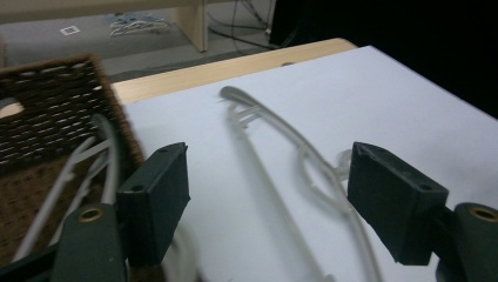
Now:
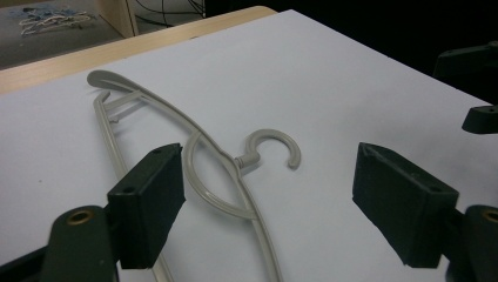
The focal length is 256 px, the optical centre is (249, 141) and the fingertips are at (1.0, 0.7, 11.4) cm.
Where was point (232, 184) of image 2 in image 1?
[332, 186]
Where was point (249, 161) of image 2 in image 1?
[344, 171]
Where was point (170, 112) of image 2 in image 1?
[281, 125]
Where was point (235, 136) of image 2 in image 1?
[330, 151]
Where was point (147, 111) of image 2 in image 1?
[261, 122]
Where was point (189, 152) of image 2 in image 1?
[301, 158]
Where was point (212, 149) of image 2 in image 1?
[314, 159]
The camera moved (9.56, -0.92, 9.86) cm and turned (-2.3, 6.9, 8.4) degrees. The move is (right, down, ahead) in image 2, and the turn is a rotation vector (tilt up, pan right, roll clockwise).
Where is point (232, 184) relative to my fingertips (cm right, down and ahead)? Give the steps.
Same point in image 1: (332, 186)
Lens distortion: small
With the camera's turn undone = (332, 186) rotated by (2.3, -6.9, -8.4) degrees = (303, 164)
Parallax in x = 303 - 232 = 71 px
Pixels from centre = 303 - 249 = 54 px
Depth = (focal length * move right - pixels from centre * move ahead) / parallax = (256 * 9.56 - 54 * 9.86) / 71 = (2447.36 - 532.44) / 71 = 1914.92 / 71 = 27.0 cm
Right of the camera = (x - centre x) * depth / focal length = (232 - 249) * 27.0 / 256 = -1.8 cm
Down from the camera = (y - centre y) * depth / focal length = (184 - 141) * 27.0 / 256 = 4.5 cm
From the fingertips = (right, down, depth) - fingertips = (-1.8, 4.5, 27.0) - (1.0, 0.7, 11.4) = (-2.8, 3.8, 15.6) cm
Would the fingertips close on that exact spot? no
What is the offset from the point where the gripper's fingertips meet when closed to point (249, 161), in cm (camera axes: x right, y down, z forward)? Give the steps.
Same point in image 1: (344, 171)
Lens distortion: small
With the camera's turn undone = (344, 171) rotated by (2.3, -6.9, -8.4) degrees = (313, 148)
Parallax in x = 313 - 249 = 64 px
Pixels from centre = 313 - 249 = 64 px
Depth = (focal length * move right - pixels from centre * move ahead) / parallax = (256 * 9.56 - 64 * 9.86) / 64 = (2447.36 - 631.04) / 64 = 1816.32 / 64 = 28.4 cm
Right of the camera = (x - centre x) * depth / focal length = (249 - 249) * 28.4 / 256 = 0.0 cm
Down from the camera = (y - centre y) * depth / focal length = (161 - 141) * 28.4 / 256 = 2.2 cm
From the fingertips = (right, down, depth) - fingertips = (0.0, 2.2, 28.4) - (1.0, 0.7, 11.4) = (-1.0, 1.5, 17.0) cm
Would the fingertips close on that exact spot? no
